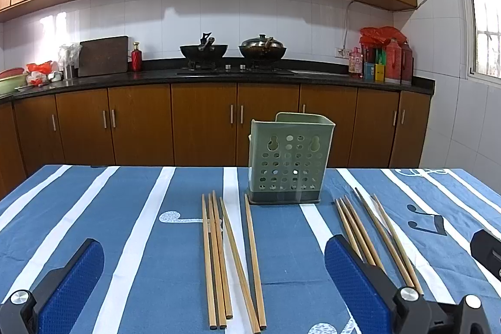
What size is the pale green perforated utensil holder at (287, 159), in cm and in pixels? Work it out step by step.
Physical size ≈ 15.8 cm
Opposite edges: (289, 204), (292, 112)
Size in pixels = √((292 - 289)² + (204 - 112)²) = 92 px
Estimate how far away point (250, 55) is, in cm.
163.5
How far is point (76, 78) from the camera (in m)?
1.79
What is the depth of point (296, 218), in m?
0.40
